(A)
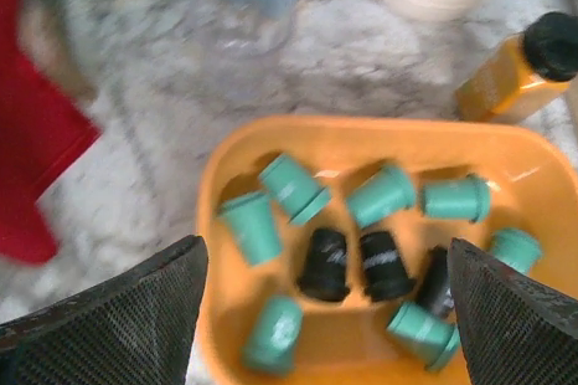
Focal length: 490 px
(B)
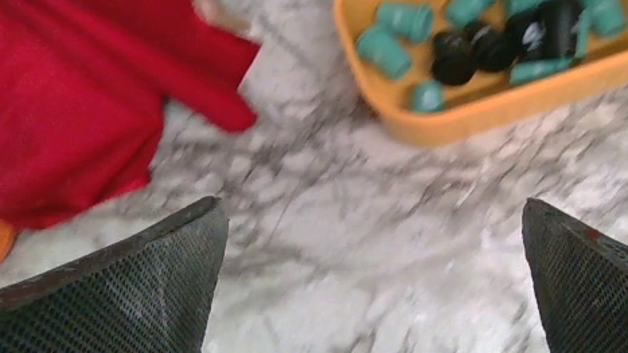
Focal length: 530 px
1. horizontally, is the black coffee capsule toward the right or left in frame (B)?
right
